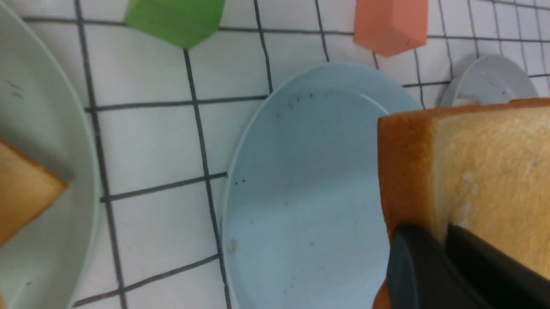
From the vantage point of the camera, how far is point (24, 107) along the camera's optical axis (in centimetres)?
14.7

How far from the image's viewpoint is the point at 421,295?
0.084 m

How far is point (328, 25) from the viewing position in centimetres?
26.3

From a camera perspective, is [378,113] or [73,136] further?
[378,113]

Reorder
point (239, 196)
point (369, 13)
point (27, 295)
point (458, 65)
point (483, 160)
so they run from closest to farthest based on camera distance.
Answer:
point (483, 160), point (27, 295), point (239, 196), point (369, 13), point (458, 65)

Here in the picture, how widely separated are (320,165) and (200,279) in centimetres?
10.1

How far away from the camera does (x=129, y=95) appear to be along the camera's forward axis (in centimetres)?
18.0

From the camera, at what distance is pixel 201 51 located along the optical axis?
205mm

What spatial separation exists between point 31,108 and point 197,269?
0.328 ft

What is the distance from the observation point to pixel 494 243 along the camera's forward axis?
12.7 centimetres

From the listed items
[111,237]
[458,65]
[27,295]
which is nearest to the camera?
[27,295]

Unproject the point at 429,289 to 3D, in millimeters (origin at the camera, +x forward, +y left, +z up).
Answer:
(86, -33, -29)

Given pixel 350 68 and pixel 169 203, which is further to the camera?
pixel 350 68

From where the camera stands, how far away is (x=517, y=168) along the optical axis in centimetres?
13.0

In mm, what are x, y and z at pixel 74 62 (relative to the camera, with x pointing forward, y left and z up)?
(168, 87, 42)

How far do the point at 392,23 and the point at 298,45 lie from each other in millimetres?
61

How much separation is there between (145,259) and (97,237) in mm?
23

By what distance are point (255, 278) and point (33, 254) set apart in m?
0.104

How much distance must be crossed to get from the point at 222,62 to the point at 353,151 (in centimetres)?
10.6

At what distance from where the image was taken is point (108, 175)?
6.70 inches

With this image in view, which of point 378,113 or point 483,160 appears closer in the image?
point 483,160

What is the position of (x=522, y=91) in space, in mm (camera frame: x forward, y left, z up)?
(391, -246, 69)

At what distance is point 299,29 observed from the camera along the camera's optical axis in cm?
24.7
